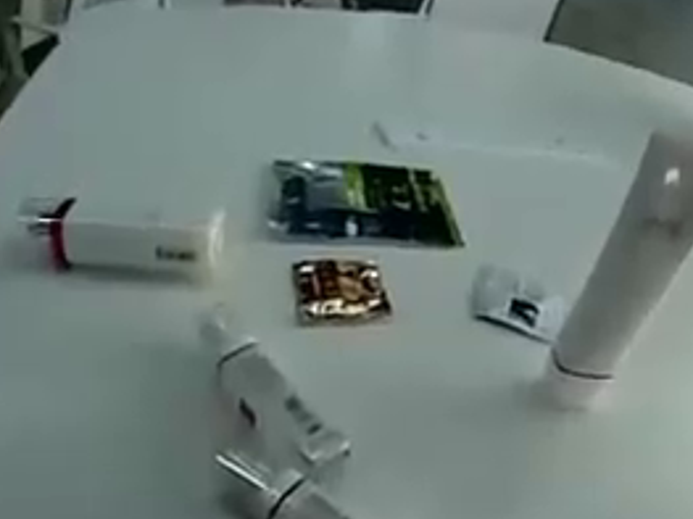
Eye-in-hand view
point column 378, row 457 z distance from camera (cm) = 28.3
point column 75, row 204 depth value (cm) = 37.0
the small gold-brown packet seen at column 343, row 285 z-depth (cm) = 38.8
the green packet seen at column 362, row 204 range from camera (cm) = 46.9
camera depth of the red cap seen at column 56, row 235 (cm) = 36.2
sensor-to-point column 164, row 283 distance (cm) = 37.2
